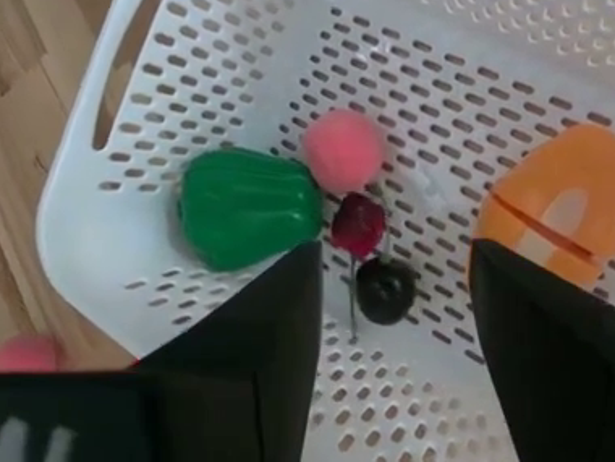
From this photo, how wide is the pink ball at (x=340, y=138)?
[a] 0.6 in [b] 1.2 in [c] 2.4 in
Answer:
b
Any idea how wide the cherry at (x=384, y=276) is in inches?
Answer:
0.9 in.
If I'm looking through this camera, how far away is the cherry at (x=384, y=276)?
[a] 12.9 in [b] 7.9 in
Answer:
b
